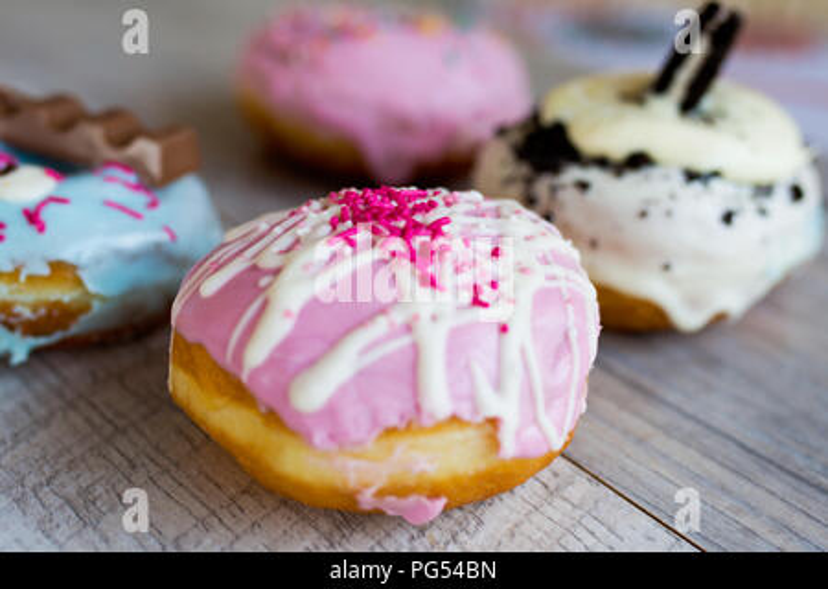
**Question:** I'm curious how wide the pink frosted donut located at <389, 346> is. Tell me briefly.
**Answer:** I'd put it at 8.8 cm.

